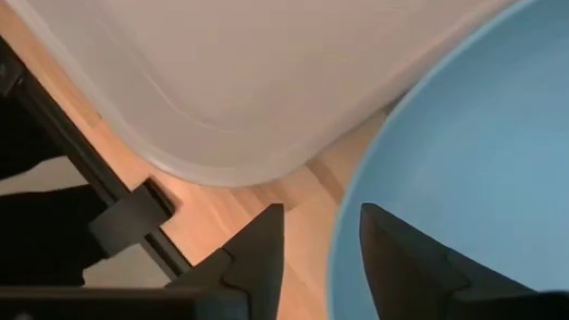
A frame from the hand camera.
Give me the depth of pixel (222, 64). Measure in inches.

~6.6 in

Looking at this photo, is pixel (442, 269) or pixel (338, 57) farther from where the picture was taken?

pixel (338, 57)

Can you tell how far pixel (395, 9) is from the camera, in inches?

~5.5 in

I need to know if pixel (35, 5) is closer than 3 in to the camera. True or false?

false

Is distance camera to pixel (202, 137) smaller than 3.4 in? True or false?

false

